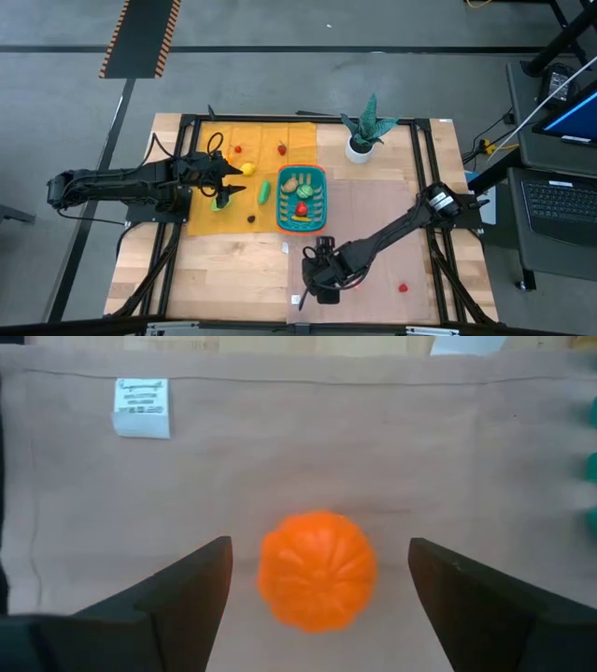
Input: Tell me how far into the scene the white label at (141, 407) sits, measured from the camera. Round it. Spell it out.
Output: Six inches.
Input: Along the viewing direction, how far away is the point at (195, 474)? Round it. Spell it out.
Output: Six inches.
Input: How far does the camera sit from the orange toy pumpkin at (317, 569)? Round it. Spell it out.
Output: Four inches.
